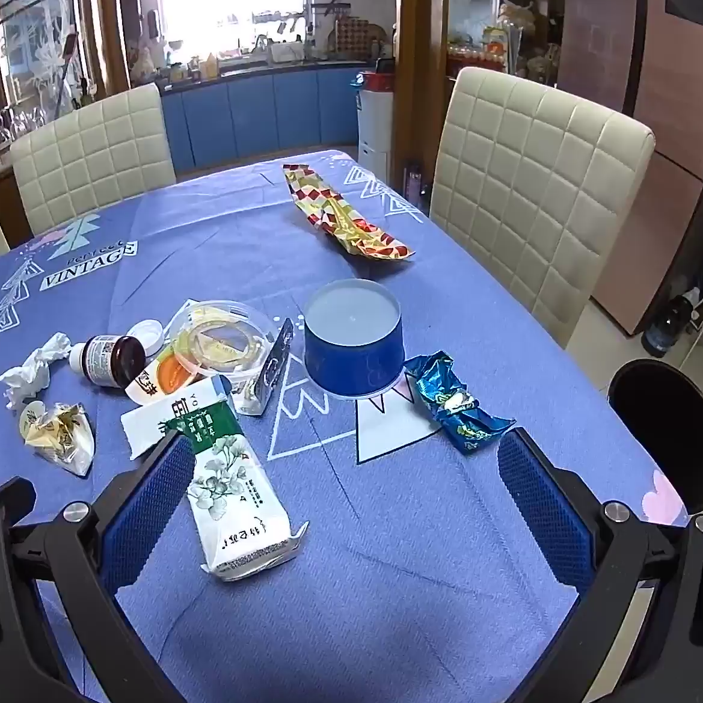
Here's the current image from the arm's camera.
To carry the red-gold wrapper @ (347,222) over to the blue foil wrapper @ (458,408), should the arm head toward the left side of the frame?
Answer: no
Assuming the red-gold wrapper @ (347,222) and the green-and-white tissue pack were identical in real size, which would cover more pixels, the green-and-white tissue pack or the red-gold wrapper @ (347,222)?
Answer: the green-and-white tissue pack
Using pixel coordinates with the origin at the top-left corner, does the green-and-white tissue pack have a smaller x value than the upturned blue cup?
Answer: yes
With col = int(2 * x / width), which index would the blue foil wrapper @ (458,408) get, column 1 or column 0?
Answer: column 1
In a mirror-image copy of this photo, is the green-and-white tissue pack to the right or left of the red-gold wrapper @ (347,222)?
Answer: right
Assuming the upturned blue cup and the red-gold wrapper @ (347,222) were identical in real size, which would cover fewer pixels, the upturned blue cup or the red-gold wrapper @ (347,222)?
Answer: the red-gold wrapper
